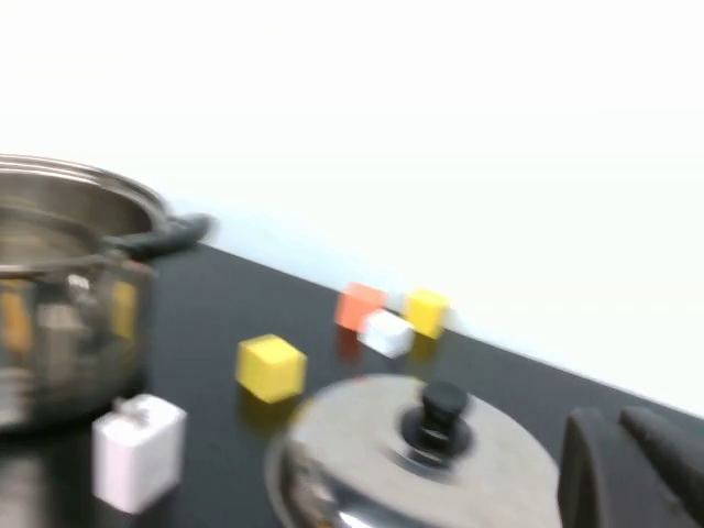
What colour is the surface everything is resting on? Black
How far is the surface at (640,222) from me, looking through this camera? I'd estimate 62 cm.
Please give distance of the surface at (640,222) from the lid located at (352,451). Straight line: 36 cm.
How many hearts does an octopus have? An octopus has three hearts.
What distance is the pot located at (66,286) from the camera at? About 41 cm from the camera.
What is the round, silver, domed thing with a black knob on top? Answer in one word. Lid
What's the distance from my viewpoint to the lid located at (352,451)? Around 44 cm.
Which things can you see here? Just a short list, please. Metal pot, lid, coloured cubes, gripper
